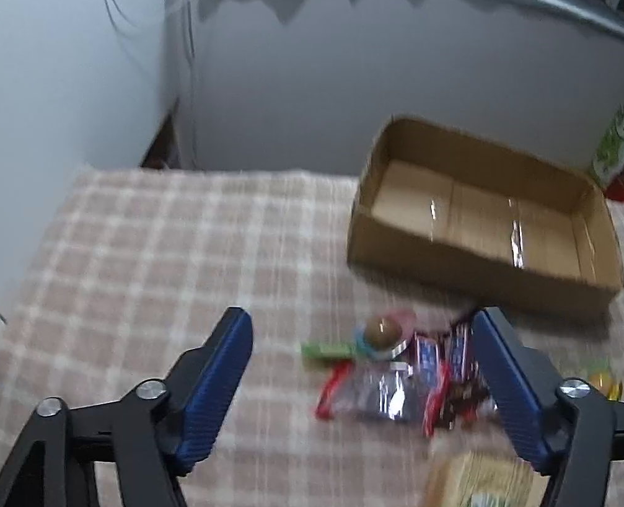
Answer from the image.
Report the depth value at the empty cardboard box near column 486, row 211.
38.8 cm

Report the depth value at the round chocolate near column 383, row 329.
27.9 cm

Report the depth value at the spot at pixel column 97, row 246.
33.1 cm

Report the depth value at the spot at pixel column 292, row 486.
21.8 cm

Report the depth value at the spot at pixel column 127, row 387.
25.2 cm

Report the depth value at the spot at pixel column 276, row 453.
23.2 cm

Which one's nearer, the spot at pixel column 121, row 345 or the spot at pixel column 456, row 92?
the spot at pixel column 121, row 345

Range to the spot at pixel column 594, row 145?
82.2 cm

